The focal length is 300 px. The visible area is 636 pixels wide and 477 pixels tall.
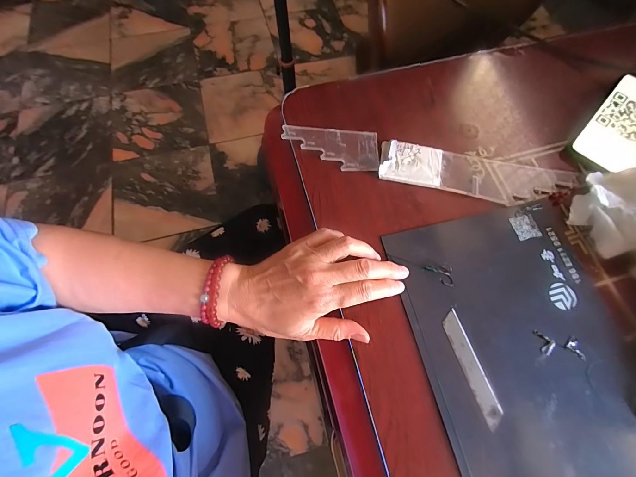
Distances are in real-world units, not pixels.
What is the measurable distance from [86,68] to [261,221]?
184.9 cm

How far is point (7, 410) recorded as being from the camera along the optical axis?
18.3 cm

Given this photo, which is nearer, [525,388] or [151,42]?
[525,388]

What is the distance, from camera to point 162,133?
1.409 metres

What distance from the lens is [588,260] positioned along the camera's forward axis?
1.069 ft

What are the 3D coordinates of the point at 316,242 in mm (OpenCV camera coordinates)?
(-2, 4, 294)

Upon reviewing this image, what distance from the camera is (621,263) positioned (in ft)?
1.051

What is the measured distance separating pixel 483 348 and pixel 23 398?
1.205 ft

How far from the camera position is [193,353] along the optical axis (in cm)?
42.8

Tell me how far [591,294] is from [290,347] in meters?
0.919

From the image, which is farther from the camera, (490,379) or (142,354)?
(142,354)

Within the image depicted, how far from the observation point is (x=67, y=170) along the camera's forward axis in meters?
1.362

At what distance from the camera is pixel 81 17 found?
1847 millimetres

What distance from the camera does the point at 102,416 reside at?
0.246 meters

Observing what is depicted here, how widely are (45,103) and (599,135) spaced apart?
2156mm

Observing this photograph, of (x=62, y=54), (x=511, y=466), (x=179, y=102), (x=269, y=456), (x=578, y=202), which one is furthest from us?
(x=62, y=54)

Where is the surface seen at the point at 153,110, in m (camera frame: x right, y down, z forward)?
(-0.823, -0.640, 1.494)

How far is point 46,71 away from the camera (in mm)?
1627

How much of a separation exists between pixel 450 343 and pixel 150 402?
310 millimetres

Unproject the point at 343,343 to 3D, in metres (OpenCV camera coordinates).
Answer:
(0.057, 0.234, 0.654)

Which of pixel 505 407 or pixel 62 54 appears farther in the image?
pixel 62 54

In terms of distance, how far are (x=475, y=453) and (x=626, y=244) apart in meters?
0.278

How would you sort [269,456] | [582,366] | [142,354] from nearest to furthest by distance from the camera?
[582,366] → [142,354] → [269,456]
